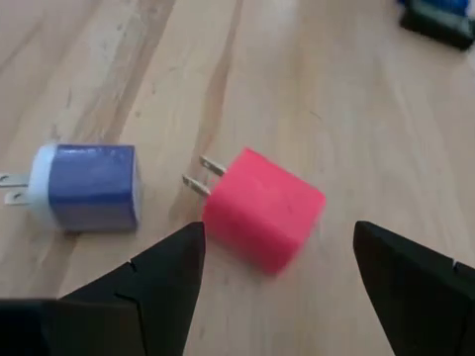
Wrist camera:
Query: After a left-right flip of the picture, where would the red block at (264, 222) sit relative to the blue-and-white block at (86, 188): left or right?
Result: left
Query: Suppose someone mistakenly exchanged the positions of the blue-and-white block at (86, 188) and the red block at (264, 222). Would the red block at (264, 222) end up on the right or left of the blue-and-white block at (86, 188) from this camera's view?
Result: left
